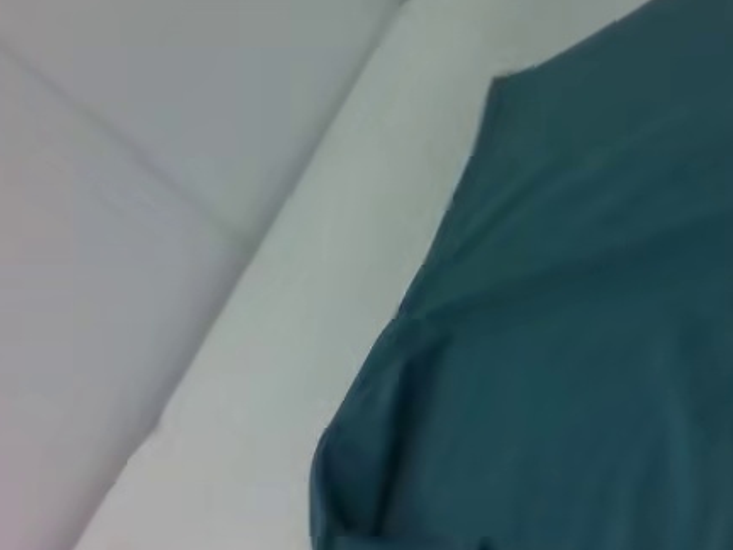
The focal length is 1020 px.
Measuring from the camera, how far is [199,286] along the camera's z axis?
971 millimetres

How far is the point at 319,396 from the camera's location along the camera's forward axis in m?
0.664

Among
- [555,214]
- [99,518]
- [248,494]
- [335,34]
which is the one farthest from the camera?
[335,34]

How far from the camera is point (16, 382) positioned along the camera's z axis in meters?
0.855

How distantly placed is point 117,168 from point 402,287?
38.0cm

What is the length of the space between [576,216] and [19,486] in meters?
0.525

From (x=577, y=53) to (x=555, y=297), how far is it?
0.246m

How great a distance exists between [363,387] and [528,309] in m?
0.106

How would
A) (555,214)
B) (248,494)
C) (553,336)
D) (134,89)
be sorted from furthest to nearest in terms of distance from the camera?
(134,89), (248,494), (555,214), (553,336)

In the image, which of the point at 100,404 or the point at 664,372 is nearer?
the point at 664,372

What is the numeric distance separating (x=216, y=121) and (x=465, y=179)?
0.390 metres

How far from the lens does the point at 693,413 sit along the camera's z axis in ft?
1.269

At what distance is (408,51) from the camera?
1.032 m

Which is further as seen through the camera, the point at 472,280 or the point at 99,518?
the point at 99,518

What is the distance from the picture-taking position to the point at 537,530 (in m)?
0.411

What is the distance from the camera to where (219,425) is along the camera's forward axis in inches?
30.20

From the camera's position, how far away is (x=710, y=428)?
375 millimetres

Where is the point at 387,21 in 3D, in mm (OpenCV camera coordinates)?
(24, -288, 1158)

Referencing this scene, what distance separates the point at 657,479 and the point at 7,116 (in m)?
0.686

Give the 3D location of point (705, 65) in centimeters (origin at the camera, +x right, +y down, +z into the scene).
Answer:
(18.4, -11.4, 55.1)

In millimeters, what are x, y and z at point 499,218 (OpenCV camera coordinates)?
(81, -35, 620)

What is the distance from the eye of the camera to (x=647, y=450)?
0.393 meters

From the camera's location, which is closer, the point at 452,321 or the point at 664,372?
the point at 664,372
